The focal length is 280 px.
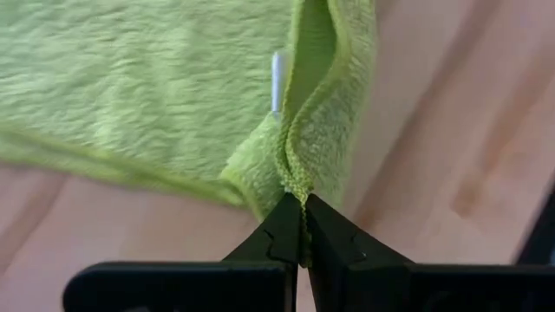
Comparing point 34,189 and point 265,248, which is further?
point 34,189

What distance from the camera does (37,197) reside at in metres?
0.113

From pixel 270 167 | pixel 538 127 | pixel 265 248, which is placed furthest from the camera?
pixel 538 127

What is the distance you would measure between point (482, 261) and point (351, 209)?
0.069m

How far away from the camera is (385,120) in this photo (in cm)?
13.2

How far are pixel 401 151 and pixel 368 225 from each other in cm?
3.8

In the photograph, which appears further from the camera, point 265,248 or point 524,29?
point 524,29

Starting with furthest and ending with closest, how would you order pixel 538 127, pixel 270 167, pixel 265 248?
pixel 538 127 → pixel 270 167 → pixel 265 248

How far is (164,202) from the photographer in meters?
0.118

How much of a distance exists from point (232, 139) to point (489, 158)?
12.6 cm

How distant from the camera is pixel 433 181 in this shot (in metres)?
0.134

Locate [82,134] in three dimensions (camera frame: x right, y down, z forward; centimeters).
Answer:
(-8.0, -1.0, 11.2)

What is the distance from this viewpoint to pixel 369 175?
0.130 m

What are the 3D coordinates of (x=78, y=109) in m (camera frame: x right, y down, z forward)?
(-0.082, -0.020, 0.113)

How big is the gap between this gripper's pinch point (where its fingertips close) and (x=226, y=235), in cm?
3.7

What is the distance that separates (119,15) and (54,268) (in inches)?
4.24

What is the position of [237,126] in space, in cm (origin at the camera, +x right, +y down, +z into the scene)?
(-1.8, -1.4, 11.9)

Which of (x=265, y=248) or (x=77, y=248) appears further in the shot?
(x=77, y=248)

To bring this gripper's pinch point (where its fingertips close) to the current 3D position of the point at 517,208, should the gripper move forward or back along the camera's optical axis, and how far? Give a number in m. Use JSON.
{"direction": "forward", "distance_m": 0.028}

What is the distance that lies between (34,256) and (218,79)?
10.4cm

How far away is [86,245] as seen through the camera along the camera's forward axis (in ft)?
0.376

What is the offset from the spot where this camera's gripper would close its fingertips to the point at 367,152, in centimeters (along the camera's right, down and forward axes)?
(3.0, -2.2, 2.1)

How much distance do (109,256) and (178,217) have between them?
0.032 m

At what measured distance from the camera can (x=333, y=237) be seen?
0.071m

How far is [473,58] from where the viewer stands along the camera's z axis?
0.454ft

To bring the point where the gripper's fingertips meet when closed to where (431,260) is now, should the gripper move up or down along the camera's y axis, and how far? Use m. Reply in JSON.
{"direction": "down", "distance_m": 0.028}

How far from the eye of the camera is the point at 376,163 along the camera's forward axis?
0.429 ft
